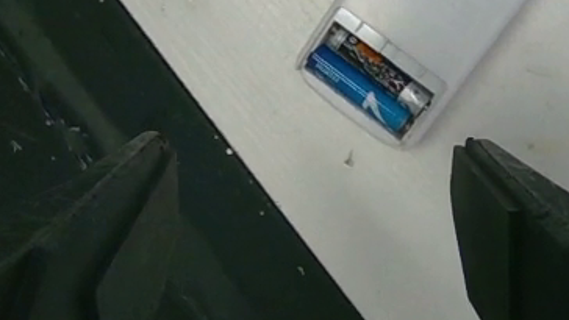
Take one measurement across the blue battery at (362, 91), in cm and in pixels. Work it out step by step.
Real size ≈ 4.4 cm
Edges: (311, 53), (406, 124)
Size in pixels = √((406 − 311)² + (124 − 53)²) = 119 px
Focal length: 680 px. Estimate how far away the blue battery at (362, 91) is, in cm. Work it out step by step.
Distance from the camera = focal length × real size / size in pixels = 680 × 4.4 / 119 = 25.1 cm
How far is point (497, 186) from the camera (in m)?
0.115
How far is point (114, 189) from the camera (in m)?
0.109
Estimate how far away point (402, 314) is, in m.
0.271
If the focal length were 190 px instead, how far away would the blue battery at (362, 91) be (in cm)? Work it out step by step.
Distance from the camera = focal length × real size / size in pixels = 190 × 4.4 / 119 = 7.0 cm
